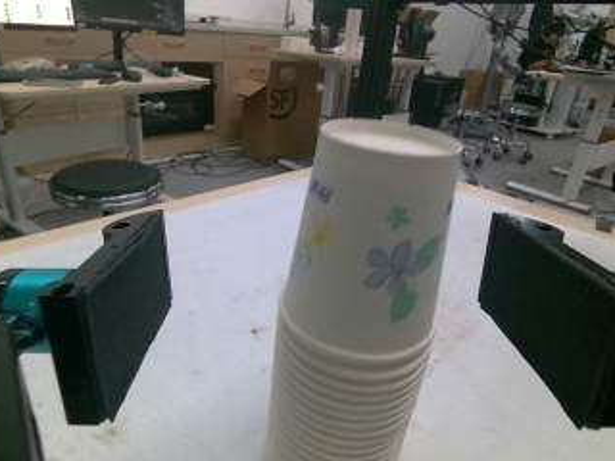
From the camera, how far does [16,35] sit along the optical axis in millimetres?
1938

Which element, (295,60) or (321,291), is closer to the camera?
(321,291)

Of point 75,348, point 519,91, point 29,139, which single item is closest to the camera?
point 75,348

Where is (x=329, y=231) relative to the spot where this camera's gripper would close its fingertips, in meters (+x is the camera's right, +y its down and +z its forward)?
(0.004, -0.007, 0.041)

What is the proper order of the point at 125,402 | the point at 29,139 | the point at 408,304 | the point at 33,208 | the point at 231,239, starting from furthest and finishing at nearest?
the point at 33,208 → the point at 29,139 → the point at 231,239 → the point at 125,402 → the point at 408,304

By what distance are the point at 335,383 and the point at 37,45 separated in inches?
98.05

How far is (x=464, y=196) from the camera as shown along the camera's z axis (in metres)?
0.679

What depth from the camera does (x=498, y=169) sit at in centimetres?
314.3

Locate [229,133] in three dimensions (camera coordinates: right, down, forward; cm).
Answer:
(-57.4, -71.3, 304.6)

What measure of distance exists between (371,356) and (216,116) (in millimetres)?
2979

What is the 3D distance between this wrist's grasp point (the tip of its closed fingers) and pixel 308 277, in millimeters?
55

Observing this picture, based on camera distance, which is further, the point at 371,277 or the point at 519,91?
the point at 519,91

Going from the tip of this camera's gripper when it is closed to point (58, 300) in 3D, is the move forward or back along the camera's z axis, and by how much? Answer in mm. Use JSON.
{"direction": "back", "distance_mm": 52}

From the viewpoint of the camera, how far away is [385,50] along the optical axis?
1469 millimetres

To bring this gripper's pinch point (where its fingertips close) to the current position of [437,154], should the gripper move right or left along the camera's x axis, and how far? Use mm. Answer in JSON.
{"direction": "right", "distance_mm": 38}

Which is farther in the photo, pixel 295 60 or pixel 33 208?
pixel 295 60

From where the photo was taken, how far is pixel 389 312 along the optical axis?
160 millimetres

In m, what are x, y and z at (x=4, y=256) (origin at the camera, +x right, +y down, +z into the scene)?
(-0.301, 0.026, 0.398)

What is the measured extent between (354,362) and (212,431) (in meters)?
0.133

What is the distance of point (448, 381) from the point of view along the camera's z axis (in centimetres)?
30.9

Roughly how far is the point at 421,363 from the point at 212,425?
5.68 inches

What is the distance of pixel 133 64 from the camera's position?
1735 millimetres

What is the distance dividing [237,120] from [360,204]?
10.040 feet

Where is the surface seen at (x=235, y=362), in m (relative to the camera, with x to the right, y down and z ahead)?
(-0.053, 0.097, 0.305)

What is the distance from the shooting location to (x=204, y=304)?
1.193 feet

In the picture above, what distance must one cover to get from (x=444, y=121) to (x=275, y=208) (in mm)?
3976

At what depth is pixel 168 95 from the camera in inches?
105.22
